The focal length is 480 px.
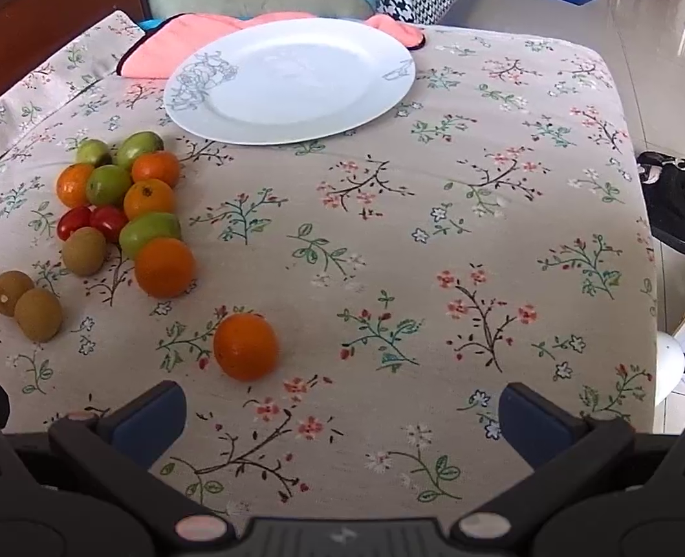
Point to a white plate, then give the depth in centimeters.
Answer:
(290, 78), 37.6 centimeters

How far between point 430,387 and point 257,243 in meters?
0.122

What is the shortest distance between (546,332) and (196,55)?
14.57 inches

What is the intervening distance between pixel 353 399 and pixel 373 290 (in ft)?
0.197

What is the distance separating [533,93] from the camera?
0.370 m

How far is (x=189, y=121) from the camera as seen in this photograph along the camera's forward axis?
0.329 metres

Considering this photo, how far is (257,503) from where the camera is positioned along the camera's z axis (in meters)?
0.181

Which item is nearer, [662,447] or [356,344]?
[662,447]

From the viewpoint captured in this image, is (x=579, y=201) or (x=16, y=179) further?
(x=16, y=179)

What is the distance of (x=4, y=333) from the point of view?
23.4 centimetres

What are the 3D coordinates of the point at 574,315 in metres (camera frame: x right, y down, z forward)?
(0.121, 0.020, 0.230)

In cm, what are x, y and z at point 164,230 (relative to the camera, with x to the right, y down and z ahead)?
(-9.6, -2.6, 24.8)

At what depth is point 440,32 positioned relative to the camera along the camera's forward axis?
1.496ft

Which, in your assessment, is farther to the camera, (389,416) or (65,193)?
(65,193)

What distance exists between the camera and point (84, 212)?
0.904 ft

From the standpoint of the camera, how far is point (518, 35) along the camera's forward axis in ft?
1.475

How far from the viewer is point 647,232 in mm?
271

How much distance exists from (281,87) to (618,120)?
0.287 m
